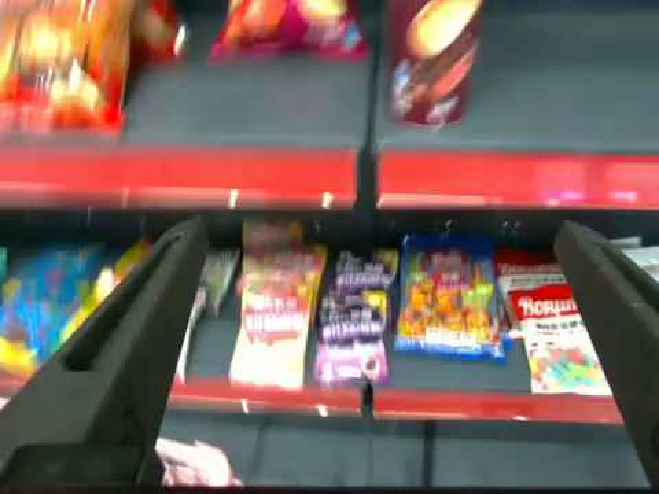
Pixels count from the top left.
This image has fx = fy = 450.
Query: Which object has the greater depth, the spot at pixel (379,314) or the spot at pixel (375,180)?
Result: the spot at pixel (379,314)
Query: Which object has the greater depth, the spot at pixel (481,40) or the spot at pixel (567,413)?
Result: the spot at pixel (567,413)
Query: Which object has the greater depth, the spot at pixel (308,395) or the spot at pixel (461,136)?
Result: the spot at pixel (308,395)
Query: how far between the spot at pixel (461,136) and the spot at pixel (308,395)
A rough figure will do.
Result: 0.46 m
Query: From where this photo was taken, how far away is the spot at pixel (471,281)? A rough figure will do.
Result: 0.72 m
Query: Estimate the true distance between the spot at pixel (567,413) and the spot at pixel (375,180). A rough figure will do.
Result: 0.50 m
